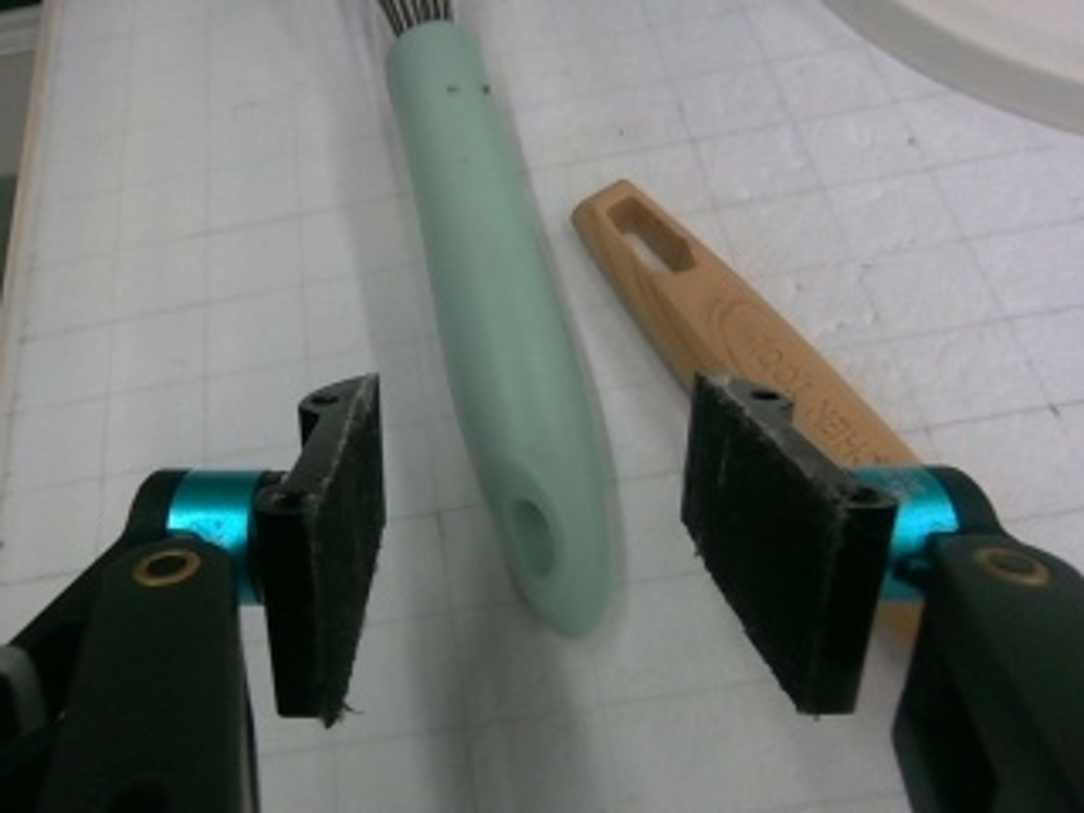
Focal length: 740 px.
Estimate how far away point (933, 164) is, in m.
0.161
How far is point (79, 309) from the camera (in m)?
0.176
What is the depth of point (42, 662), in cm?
6.5
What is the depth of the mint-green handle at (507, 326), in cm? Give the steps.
True size ≈ 2.2 cm
Edge pixels: (446, 346), (559, 310)
Size in pixels = sqrt((559 - 446)^2 + (346 - 310)^2) = 119 px
Distance = focal length * true size / size in pixels = 740 * 2.2 / 119 = 13.7 cm
